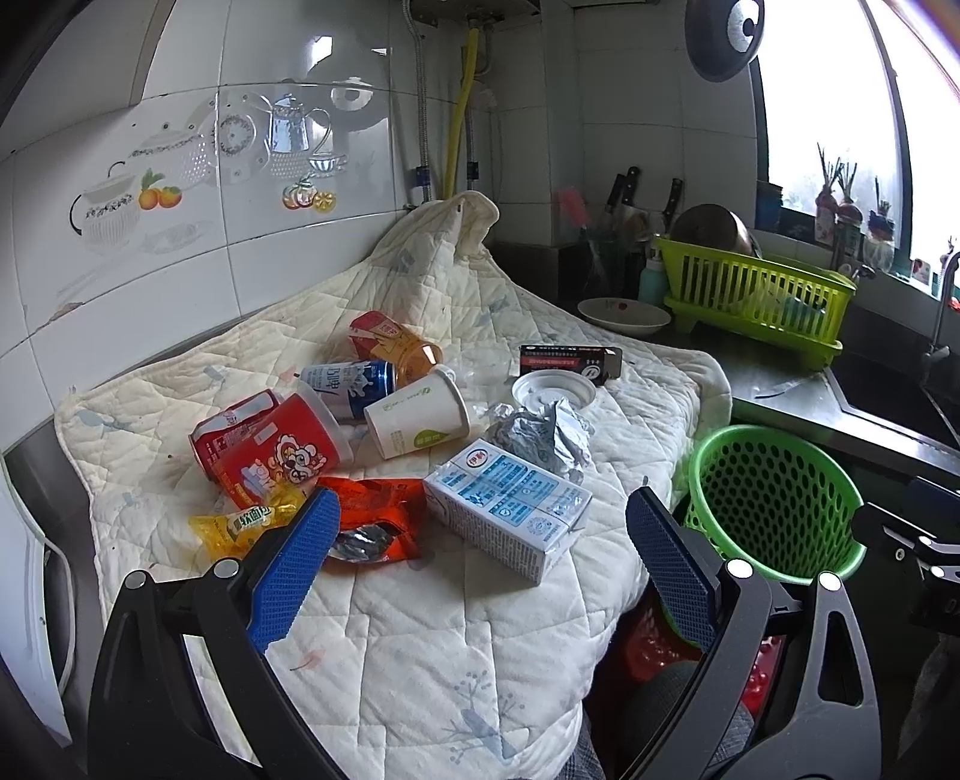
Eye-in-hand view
**I need the length of the white paper cup at pixel 425,413.**
0.089 m

**Please tell me whether the quilted cream cloth at pixel 438,665 or the white paper cup at pixel 425,413 is farther from the camera.**
The white paper cup

**Length of the straight line joining the red snack cup at pixel 298,443 and the quilted cream cloth at pixel 438,665?**
0.202 m

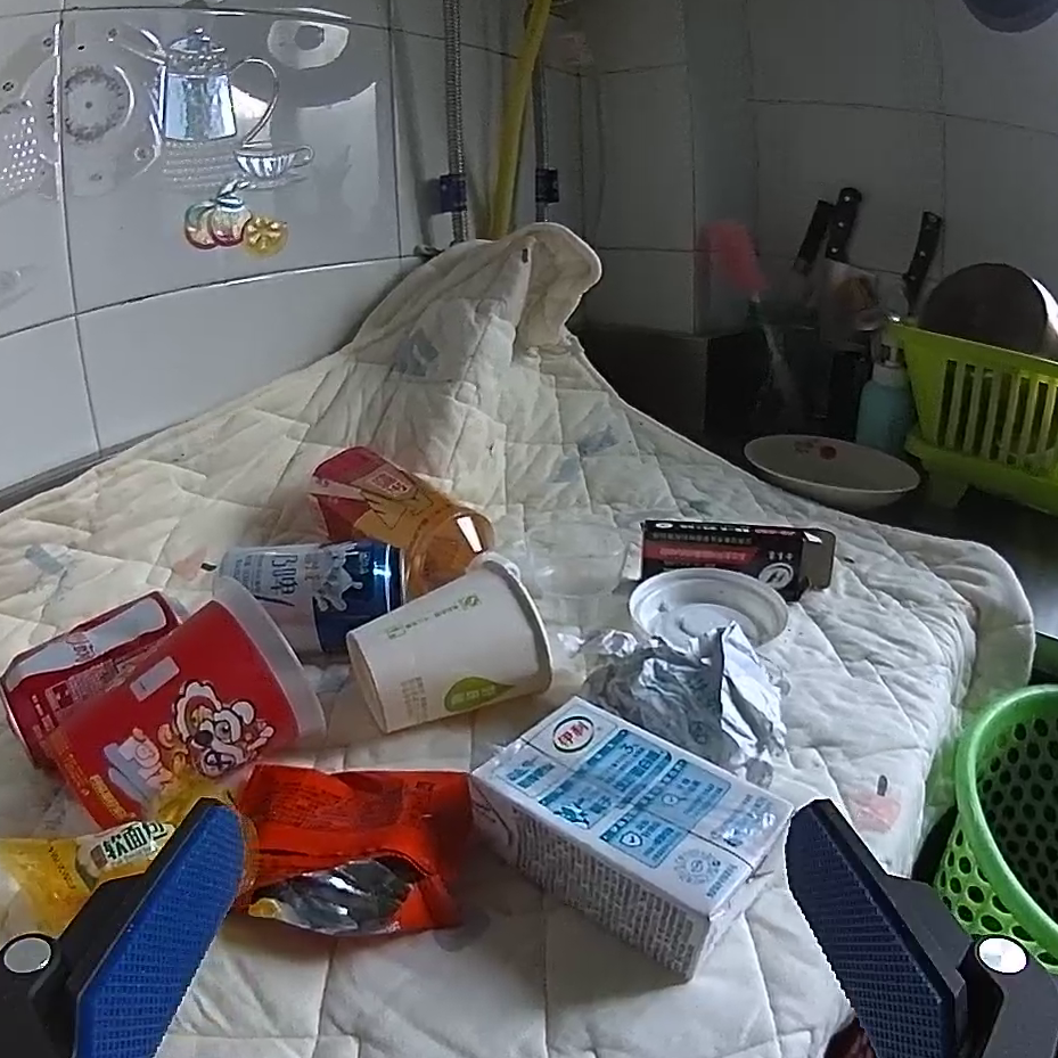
**Please tell me whether the white paper cup at pixel 461,649 or the red snack cup at pixel 221,695 is farther from the camera.**
The white paper cup

**Length of the straight line joining the red snack cup at pixel 221,695 and the red can at pixel 75,664?**
0.097 m

